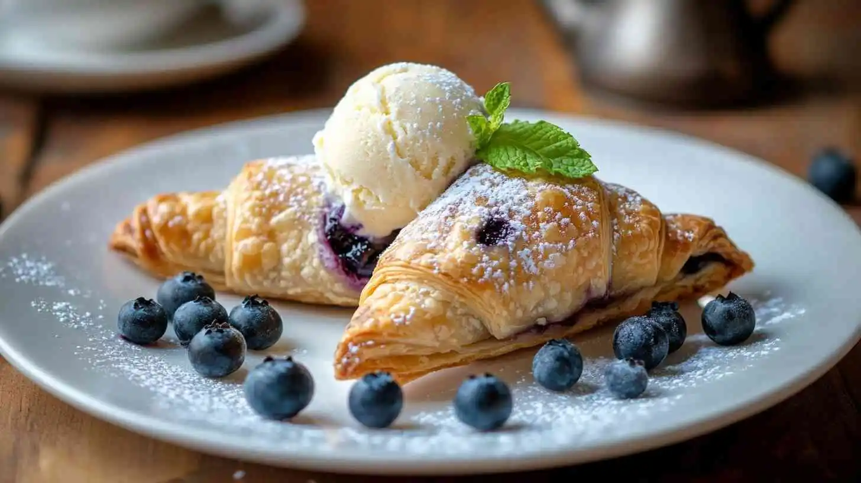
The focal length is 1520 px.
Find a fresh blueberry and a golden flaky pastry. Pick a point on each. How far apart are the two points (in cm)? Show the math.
Fresh blueberry: pixel (279, 388), depth ≈ 35.7 cm
Golden flaky pastry: pixel (524, 271), depth ≈ 39.4 cm
Difference in the image plane ≈ 6.6 cm
Depth difference = 39.4 − 35.7 = 3.7 cm
Distance = √(difference in the image plane² + depth difference²) = √(6.6² + 3.7²) = 7.6 cm
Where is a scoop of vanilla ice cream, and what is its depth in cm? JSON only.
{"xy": [396, 144], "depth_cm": 41.7}
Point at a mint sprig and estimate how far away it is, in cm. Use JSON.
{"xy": [525, 142], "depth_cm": 41.9}
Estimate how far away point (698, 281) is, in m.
0.424
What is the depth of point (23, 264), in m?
0.437
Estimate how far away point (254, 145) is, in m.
0.524
